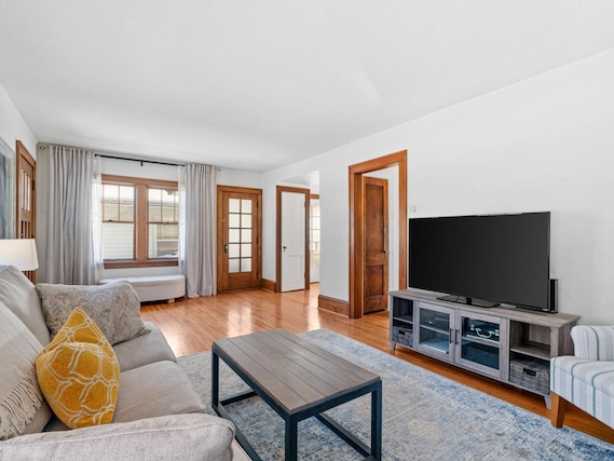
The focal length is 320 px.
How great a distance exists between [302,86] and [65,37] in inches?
67.6

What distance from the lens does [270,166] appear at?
20.9ft

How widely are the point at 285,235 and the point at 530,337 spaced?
4725mm

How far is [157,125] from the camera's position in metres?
4.00

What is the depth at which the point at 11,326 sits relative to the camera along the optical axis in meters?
1.30

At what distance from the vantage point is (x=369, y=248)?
15.6 ft

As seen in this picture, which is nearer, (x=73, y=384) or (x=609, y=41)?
(x=73, y=384)

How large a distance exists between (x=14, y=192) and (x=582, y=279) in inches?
209

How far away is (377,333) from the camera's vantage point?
12.6ft

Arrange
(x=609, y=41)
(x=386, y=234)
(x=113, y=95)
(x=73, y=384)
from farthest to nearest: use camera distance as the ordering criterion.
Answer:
(x=386, y=234), (x=113, y=95), (x=609, y=41), (x=73, y=384)

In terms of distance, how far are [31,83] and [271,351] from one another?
315 cm

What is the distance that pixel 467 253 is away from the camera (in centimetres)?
283

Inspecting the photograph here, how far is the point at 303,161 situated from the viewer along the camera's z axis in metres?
5.72

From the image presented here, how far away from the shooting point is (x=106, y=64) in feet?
8.40

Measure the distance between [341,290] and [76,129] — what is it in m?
4.13

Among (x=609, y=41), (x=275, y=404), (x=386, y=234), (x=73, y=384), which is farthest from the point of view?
(x=386, y=234)

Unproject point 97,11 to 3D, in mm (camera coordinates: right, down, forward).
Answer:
(-1238, -1301, 1955)

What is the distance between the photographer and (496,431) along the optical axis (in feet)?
6.22

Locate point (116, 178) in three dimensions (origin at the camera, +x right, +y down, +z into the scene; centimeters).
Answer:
(-328, -89, 566)

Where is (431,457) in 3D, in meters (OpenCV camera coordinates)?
(0.67, 1.22, 1.70)

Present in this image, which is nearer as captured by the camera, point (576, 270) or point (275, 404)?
point (275, 404)

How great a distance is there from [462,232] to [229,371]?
94.2 inches

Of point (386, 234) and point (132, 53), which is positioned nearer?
point (132, 53)
